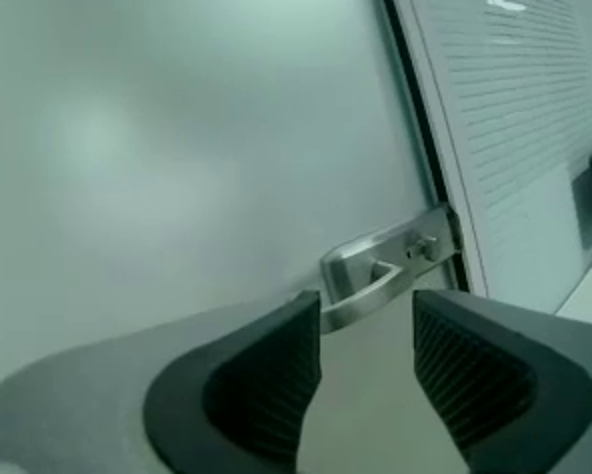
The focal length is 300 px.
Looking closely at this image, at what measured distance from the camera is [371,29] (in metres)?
0.305

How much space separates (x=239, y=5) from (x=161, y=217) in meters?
0.223

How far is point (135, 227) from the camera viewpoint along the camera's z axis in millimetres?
249

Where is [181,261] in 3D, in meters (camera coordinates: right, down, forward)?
(-0.097, 0.022, 0.263)

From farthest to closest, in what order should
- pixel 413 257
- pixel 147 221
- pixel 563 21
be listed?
1. pixel 563 21
2. pixel 413 257
3. pixel 147 221

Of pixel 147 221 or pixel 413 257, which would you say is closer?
pixel 147 221

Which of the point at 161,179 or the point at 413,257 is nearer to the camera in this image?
the point at 161,179

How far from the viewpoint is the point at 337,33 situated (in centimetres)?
29.1

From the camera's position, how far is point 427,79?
31.5 cm

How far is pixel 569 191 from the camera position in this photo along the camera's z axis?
1.566 ft

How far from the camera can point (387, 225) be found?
329 mm

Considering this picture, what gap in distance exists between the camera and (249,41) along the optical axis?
10.32 inches

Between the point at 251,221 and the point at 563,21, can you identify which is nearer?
the point at 251,221

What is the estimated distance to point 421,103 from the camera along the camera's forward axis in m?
0.327

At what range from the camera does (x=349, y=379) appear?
1.063ft

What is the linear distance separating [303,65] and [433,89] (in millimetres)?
173

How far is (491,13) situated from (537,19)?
21.0 cm

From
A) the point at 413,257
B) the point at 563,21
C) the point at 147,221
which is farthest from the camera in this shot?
the point at 563,21

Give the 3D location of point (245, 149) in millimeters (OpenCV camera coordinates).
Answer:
(-49, -79, 273)

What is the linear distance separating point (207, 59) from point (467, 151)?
1.088 feet

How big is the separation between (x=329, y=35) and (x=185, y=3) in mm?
160

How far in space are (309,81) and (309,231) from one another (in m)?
0.156

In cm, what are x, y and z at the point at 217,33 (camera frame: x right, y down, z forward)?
(-8.6, -19.1, 25.1)
